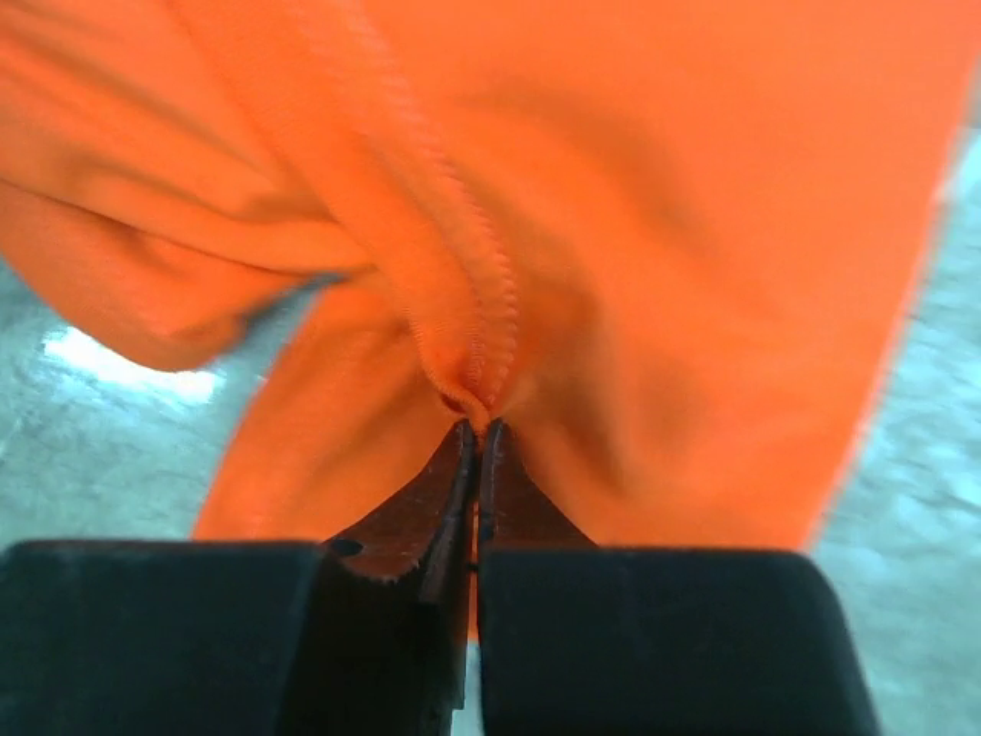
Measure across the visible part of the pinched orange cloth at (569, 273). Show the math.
Physical span ~ 23.5 cm
Opposite edges: (19, 273), (920, 273)
Span in pixels = 920 - 19 = 901 px
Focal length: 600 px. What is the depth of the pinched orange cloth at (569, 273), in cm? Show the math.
Depth = focal length * physical span / span in pixels = 600 * 23.5 / 901 = 15.6 cm
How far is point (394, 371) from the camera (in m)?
0.15
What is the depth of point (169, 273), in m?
0.14
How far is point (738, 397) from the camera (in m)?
0.16
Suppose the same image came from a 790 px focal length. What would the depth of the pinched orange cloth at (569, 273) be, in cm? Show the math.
Depth = focal length * physical span / span in pixels = 790 * 23.5 / 901 = 20.6 cm
